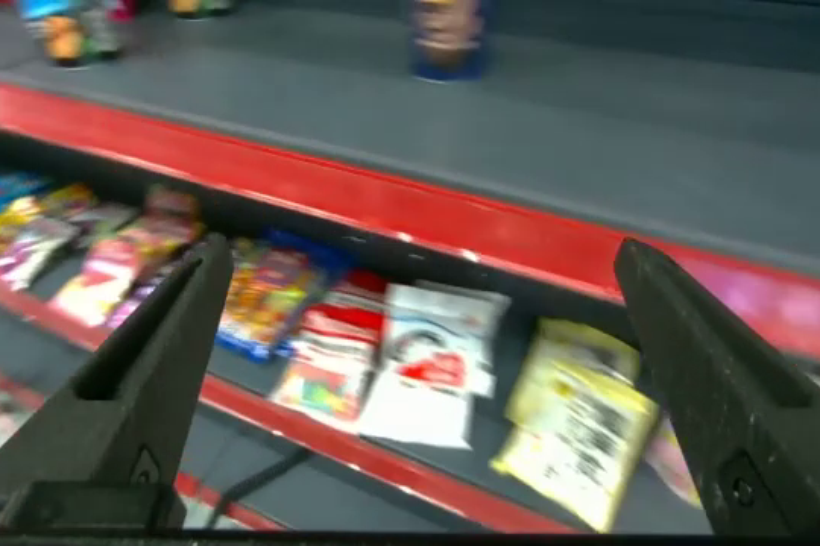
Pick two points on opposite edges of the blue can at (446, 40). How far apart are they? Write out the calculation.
Physical span ≈ 5.9 cm
Opposite edges: (413, 40), (485, 40)
Span in pixels = 485 - 413 = 72 px
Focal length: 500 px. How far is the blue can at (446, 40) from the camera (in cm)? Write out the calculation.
Depth = focal length * physical span / span in pixels = 500 * 5.9 / 72 = 41.0 cm
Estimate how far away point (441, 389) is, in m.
0.645
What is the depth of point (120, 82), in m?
0.432
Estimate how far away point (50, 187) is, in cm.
104.2
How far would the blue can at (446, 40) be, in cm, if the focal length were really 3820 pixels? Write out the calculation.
Depth = focal length * physical span / span in pixels = 3820 * 5.9 / 72 = 313.0 cm
